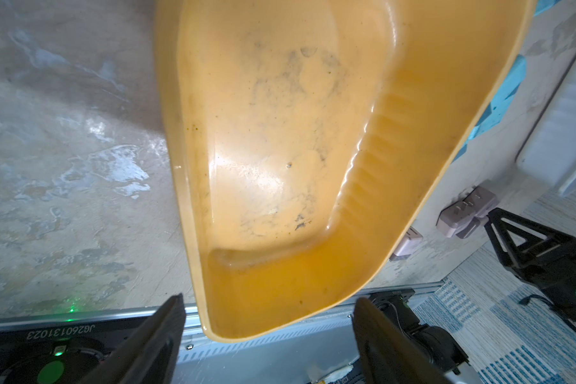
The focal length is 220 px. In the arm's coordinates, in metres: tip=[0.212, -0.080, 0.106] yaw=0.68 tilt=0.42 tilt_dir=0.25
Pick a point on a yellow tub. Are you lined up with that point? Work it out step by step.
Yellow tub: pixel (324, 101)
Spot straight below the gripper: (228, 187)
Offset right in the image ≈ 0.074 m
Offset up in the image ≈ 0.052 m
Image right, in the arm's axes = (cos(yaw), sin(yaw)) = (cos(0.68), sin(0.68)) = (0.778, 0.629)
Image up, in the arm's axes = (-sin(yaw), cos(yaw)) = (-0.629, 0.778)
Move = offset right × image right + offset up × image up = 0.074 × (0.778, 0.629) + 0.052 × (-0.629, 0.778) = (0.025, 0.087) m
Goal = tip + move = (0.212, -0.080) + (0.025, 0.087) = (0.237, 0.007) m
Distance to move = √(0.025² + 0.087²) = 0.091 m
Lined up (within 0.02 m)? 0.091 ≥ 0.02, so no
